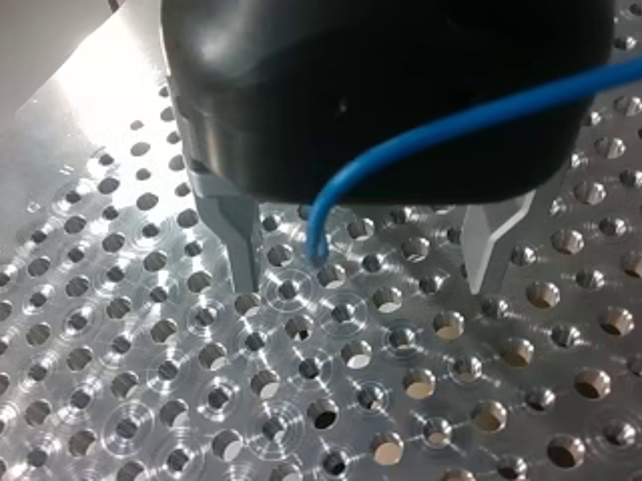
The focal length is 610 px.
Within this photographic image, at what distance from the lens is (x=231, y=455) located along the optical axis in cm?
17.0

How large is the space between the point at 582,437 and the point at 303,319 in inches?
3.29

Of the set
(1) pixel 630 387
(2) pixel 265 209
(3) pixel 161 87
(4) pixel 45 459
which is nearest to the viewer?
(1) pixel 630 387

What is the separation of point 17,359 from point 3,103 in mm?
136

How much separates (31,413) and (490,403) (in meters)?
0.139

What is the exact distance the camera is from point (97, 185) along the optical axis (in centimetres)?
23.8

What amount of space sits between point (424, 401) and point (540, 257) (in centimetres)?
5.7

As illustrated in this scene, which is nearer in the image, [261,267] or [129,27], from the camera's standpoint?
[261,267]

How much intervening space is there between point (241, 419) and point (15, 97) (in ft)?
0.644

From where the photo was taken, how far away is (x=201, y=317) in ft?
0.645

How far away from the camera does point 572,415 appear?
0.519 feet

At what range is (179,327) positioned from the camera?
19.6cm

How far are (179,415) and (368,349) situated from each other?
0.194 ft

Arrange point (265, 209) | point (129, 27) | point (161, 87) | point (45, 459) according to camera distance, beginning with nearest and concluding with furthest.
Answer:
point (45, 459), point (265, 209), point (161, 87), point (129, 27)

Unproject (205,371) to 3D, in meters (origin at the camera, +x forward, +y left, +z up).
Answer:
(0.185, 0.035, -0.040)

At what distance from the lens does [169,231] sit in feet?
0.717

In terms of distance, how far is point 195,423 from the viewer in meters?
0.177

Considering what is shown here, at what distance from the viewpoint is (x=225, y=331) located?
0.629 feet

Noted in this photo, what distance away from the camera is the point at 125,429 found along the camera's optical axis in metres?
0.180

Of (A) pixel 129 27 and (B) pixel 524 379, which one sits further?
(A) pixel 129 27

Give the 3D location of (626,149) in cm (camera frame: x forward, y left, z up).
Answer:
(19.9, -9.9, 2.9)

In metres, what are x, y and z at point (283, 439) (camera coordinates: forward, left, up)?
(0.169, 0.010, -0.056)

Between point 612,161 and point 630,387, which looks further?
point 612,161
